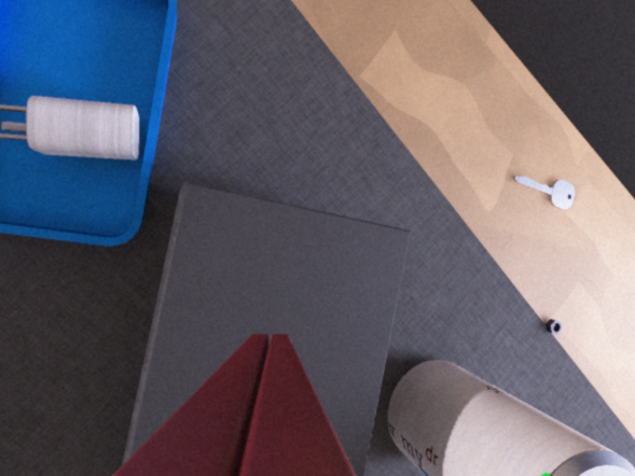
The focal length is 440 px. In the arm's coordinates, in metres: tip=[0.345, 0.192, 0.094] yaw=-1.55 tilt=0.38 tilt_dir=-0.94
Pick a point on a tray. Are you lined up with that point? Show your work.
Tray: pixel (65, 55)
Spot straight below the gripper: (233, 294)
Offset right in the image ≈ -0.073 m
Offset up in the image ≈ 0.111 m
Image right, in the arm's axes = (cos(yaw), sin(yaw)) = (cos(-1.55), sin(-1.55)) = (0.021, -1.000)
Image up, in the arm's axes = (-sin(yaw), cos(yaw)) = (1.000, 0.021)
Move = offset right × image right + offset up × image up = -0.073 × (0.021, -1.000) + 0.111 × (1.000, 0.021) = (0.109, 0.075) m
New position = tip + move = (0.345, 0.192) + (0.109, 0.075) = (0.454, 0.267) m
Distance to move = √(0.109² + 0.075²) = 0.132 m
Lined up (within 0.02 m)? 0.132 ≥ 0.02, so no
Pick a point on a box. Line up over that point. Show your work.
Box: pixel (273, 290)
Spot straight below the gripper: (233, 294)
Offset right in the image ≈ 0.015 m
Offset up in the image ≈ 0.001 m
Image right, in the arm's axes = (cos(yaw), sin(yaw)) = (cos(-1.55), sin(-1.55)) = (0.021, -1.000)
Image up, in the arm's axes = (-sin(yaw), cos(yaw)) = (1.000, 0.021)
Move = offset right × image right + offset up × image up = 0.015 × (0.021, -1.000) + 0.001 × (1.000, 0.021) = (0.001, -0.015) m
New position = tip + move = (0.345, 0.192) + (0.001, -0.015) = (0.346, 0.177) m
Distance to move = √(0.001² + (-0.015)²) = 0.015 m
Lined up before the move (within 0.02 m)? 0.015 < 0.02, so yes
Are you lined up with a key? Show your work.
Key: pixel (553, 192)
Spot straight below the gripper: (233, 294)
Offset right in the image ≈ 0.242 m
Offset up in the image ≈ 0.042 m
Image right, in the arm's axes = (cos(yaw), sin(yaw)) = (cos(-1.55), sin(-1.55)) = (0.021, -1.000)
Image up, in the arm's axes = (-sin(yaw), cos(yaw)) = (1.000, 0.021)
Move = offset right × image right + offset up × image up = 0.242 × (0.021, -1.000) + 0.042 × (1.000, 0.021) = (0.047, -0.241) m
New position = tip + move = (0.345, 0.192) + (0.047, -0.241) = (0.392, -0.049) m
Distance to move = √(0.047² + (-0.241)²) = 0.246 m
Lined up (within 0.02 m)? 0.246 ≥ 0.02, so no
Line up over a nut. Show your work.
Nut: pixel (555, 324)
Spot straight below the gripper: (233, 294)
Offset right in the image ≈ 0.247 m
Offset up in the image ≈ -0.055 m
Image right, in the arm's axes = (cos(yaw), sin(yaw)) = (cos(-1.55), sin(-1.55)) = (0.021, -1.000)
Image up, in the arm's axes = (-sin(yaw), cos(yaw)) = (1.000, 0.021)
Move = offset right × image right + offset up × image up = 0.247 × (0.021, -1.000) + (-0.055) × (1.000, 0.021) = (-0.050, -0.248) m
New position = tip + move = (0.345, 0.192) + (-0.050, -0.248) = (0.295, -0.056) m
Distance to move = √((-0.050)² + (-0.248)²) = 0.253 m
Lined up before the move (within 0.02 m)? 0.253 ≥ 0.02, so no
